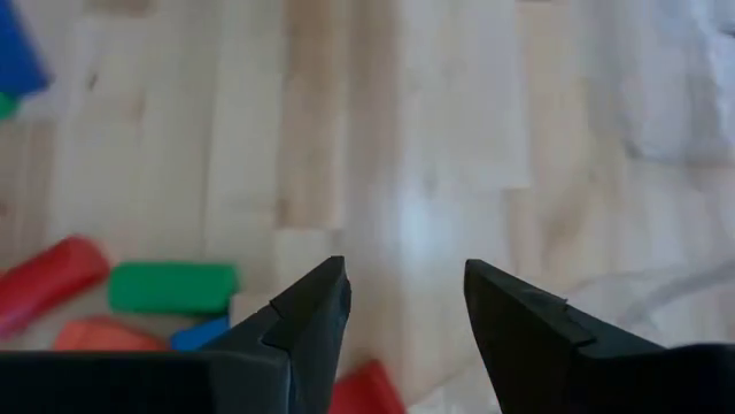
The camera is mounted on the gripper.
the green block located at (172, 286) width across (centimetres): 2.9
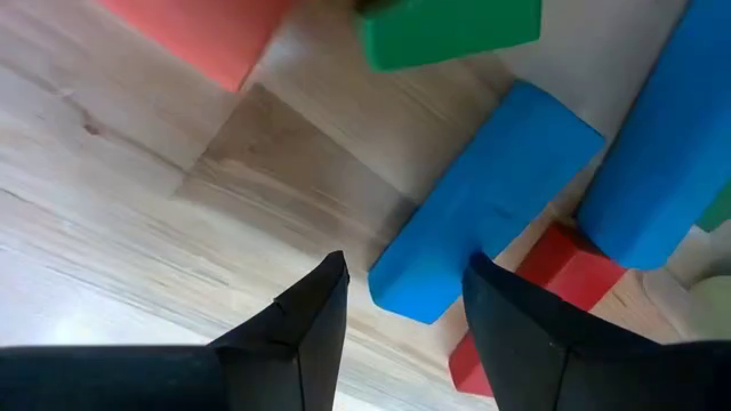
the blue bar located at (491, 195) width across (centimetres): 2.9
